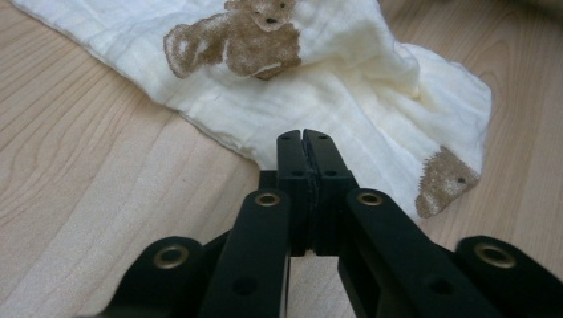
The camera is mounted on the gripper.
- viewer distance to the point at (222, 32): 12.0 cm
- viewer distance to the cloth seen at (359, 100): 14.5 cm
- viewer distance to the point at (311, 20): 12.1 cm
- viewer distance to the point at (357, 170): 12.2 cm
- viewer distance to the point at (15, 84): 13.0 cm
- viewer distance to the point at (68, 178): 11.6 cm
